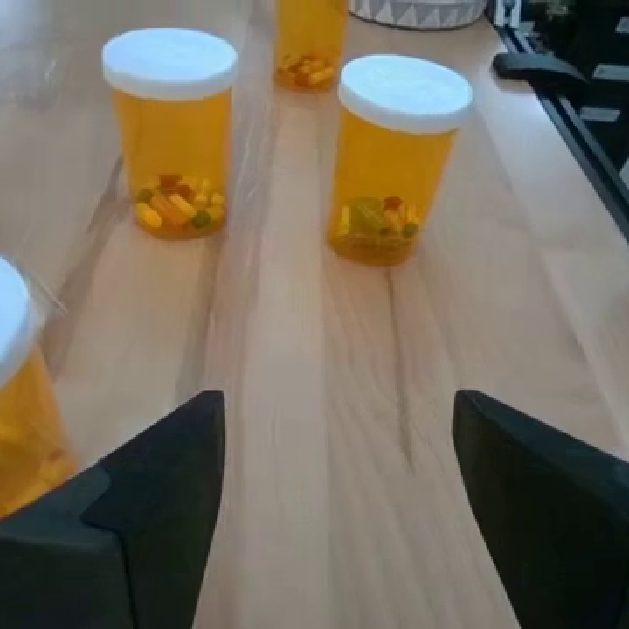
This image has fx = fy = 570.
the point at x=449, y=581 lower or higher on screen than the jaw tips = lower
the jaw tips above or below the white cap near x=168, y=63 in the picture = below
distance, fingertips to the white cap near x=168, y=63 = 13.6 cm
